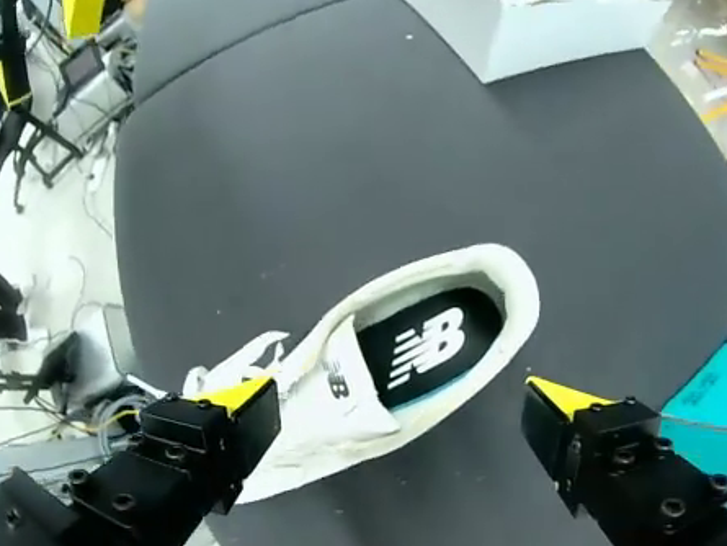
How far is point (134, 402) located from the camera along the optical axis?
2.723ft

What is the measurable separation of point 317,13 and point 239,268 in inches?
12.75

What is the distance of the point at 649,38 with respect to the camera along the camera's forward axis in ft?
0.84

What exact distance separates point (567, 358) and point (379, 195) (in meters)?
0.20

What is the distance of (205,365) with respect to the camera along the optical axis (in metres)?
0.27

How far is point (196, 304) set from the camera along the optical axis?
0.916 feet

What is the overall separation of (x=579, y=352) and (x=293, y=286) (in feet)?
0.77

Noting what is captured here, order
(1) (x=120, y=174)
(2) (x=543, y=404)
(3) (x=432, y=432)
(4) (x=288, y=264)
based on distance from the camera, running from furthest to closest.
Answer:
(1) (x=120, y=174)
(4) (x=288, y=264)
(3) (x=432, y=432)
(2) (x=543, y=404)

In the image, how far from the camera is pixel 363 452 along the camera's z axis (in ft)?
0.48

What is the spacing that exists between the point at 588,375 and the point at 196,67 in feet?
1.77

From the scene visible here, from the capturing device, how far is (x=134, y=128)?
34.3 cm

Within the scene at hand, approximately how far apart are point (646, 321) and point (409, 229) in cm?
22.6

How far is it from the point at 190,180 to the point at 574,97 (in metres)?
0.40

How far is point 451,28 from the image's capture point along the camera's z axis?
27.8 cm

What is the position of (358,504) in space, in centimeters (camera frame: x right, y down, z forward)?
(-0.9, 18.2, 22.9)

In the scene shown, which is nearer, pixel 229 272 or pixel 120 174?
pixel 229 272

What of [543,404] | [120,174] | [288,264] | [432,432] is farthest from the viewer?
[120,174]

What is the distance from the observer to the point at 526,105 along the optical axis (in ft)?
0.91

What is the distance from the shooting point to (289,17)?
1.136 feet

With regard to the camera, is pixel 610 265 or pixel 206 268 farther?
pixel 206 268

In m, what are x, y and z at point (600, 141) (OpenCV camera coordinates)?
(0.227, -0.128, 0.261)

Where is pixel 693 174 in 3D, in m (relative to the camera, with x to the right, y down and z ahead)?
(0.361, -0.108, 0.239)

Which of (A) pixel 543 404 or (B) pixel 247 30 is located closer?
(A) pixel 543 404
